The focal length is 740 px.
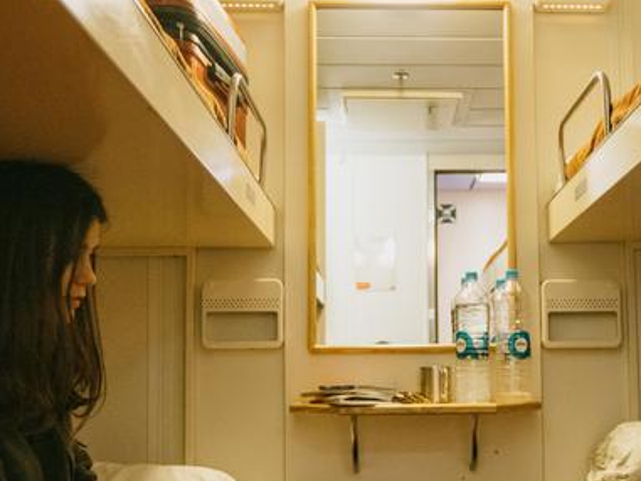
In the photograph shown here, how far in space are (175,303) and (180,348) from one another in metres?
0.12

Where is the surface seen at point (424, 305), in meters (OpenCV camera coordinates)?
(0.29, 0.18, 2.03)

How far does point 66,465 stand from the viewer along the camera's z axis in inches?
49.3

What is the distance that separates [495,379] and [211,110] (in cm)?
104

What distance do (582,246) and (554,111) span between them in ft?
1.28

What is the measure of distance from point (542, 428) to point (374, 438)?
18.0 inches

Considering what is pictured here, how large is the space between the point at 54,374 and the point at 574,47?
164 cm

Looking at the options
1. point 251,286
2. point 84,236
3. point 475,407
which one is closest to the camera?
point 84,236

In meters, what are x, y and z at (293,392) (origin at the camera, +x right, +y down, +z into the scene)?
(-0.07, 0.41, 2.00)

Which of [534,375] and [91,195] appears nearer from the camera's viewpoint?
[91,195]

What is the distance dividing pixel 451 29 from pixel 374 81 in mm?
266

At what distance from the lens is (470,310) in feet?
6.57

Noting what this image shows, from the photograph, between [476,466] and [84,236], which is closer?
[84,236]

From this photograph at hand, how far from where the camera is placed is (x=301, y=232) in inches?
82.5

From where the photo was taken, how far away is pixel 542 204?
6.62 feet

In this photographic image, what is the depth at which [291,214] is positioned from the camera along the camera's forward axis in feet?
6.91

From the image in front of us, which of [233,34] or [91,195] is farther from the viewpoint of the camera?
[233,34]

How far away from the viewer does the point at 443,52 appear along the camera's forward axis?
215 cm

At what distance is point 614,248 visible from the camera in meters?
1.98

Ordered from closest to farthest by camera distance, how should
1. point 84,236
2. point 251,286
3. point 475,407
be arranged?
point 84,236
point 475,407
point 251,286

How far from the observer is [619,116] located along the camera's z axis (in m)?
1.49

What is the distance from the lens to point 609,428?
1.87 m

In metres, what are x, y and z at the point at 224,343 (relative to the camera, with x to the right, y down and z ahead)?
(-0.25, 0.28, 2.05)
